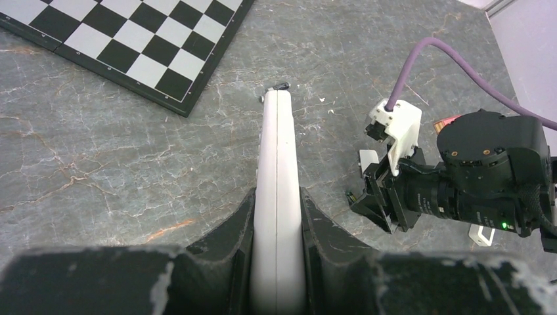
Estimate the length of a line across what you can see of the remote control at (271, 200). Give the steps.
Actual span ≈ 1.7 cm
Opposite edges: (255, 200), (300, 200)
Span in pixels = 300 - 255 = 45 px
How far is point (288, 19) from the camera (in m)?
0.493
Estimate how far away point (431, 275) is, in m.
0.032
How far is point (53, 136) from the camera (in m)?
0.309
